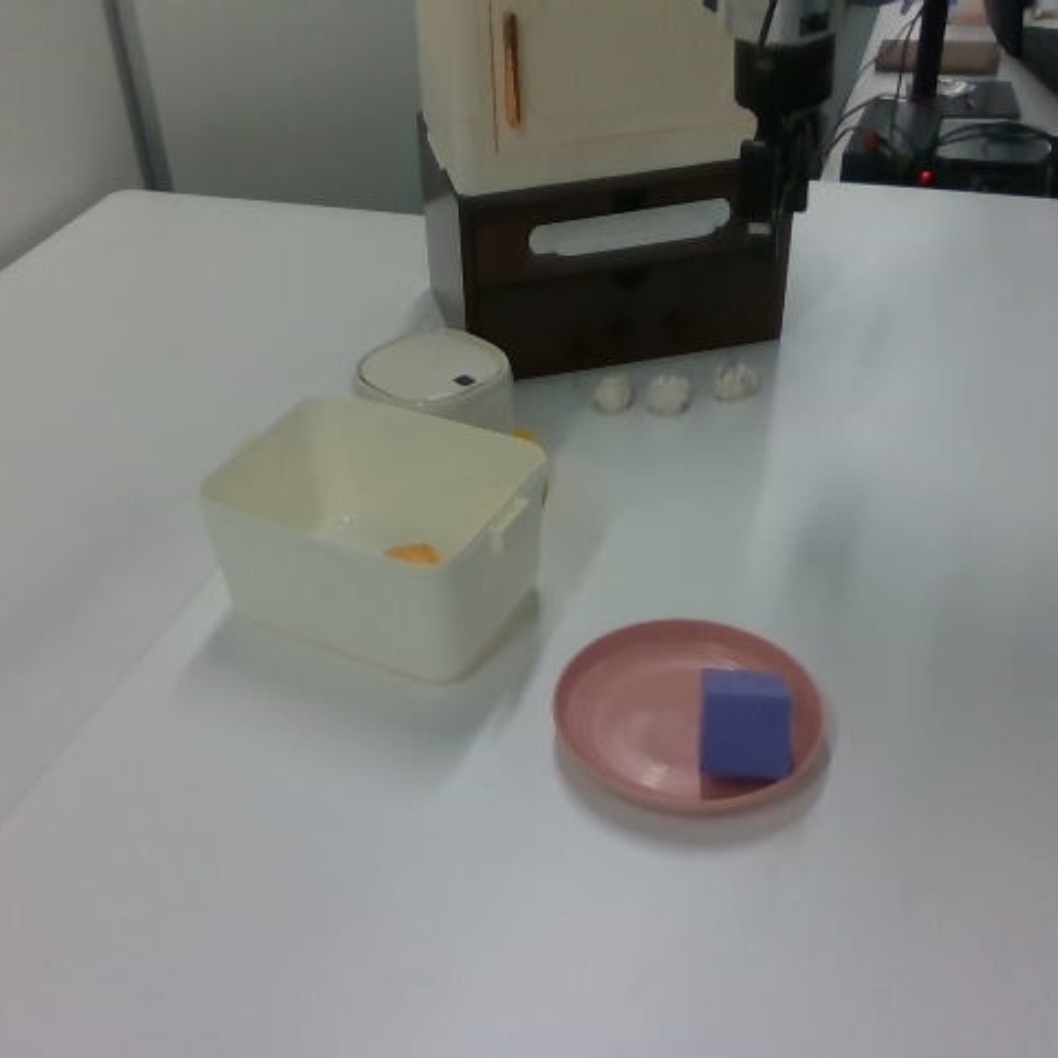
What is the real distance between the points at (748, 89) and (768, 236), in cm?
11.4
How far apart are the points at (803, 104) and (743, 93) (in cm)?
4.6
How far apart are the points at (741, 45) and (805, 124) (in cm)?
8.4
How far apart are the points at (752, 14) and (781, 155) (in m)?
0.112
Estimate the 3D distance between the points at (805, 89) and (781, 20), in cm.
5.9
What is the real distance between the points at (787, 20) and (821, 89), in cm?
6.7
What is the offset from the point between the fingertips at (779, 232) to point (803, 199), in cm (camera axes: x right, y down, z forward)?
2.5, -3.3, 2.0
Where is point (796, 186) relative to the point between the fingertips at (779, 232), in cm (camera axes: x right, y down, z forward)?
1.9, -4.3, 1.6
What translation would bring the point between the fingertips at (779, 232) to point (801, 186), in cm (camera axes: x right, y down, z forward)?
2.2, -4.2, 1.4
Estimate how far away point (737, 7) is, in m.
0.992
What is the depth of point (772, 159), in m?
1.016
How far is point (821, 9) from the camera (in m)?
0.974
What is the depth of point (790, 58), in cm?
99.8
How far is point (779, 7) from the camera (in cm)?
97.1
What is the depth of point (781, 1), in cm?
96.8
